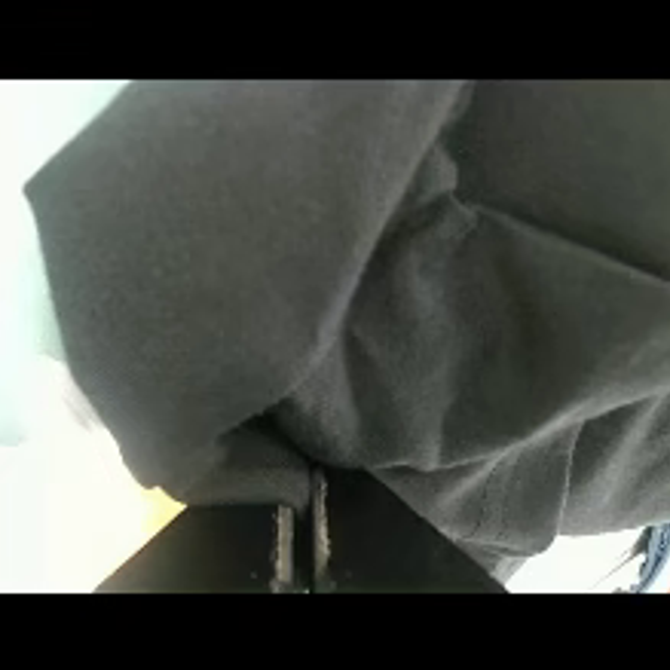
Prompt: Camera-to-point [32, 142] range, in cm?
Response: 11.1

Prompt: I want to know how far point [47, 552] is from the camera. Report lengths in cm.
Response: 15.3

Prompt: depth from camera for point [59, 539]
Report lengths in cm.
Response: 15.3

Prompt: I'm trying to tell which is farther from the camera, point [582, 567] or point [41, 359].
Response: point [582, 567]

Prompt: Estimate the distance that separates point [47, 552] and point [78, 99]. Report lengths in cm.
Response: 9.4

